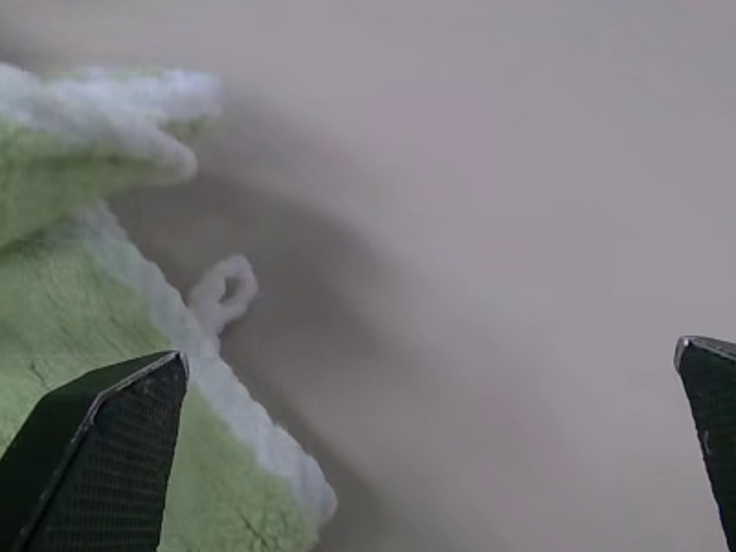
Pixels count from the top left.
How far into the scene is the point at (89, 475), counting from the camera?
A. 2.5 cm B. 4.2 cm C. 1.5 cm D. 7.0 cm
D.
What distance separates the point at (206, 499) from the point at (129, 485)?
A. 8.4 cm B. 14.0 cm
A.
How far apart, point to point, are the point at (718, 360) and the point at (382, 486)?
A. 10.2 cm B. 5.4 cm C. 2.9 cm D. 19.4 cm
A.
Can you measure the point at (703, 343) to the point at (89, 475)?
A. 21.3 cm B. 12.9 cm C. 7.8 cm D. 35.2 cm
C.
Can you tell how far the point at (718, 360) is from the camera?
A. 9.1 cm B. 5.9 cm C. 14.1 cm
A.
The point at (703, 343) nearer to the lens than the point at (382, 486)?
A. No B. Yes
B.
